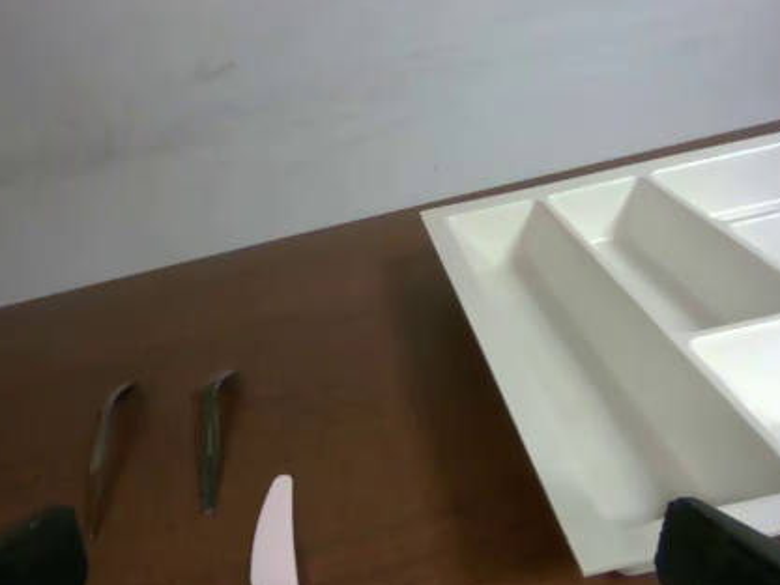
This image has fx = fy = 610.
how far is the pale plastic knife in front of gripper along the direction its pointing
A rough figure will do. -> Approx. 14 centimetres.
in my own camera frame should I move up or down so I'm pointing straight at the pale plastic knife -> Down.
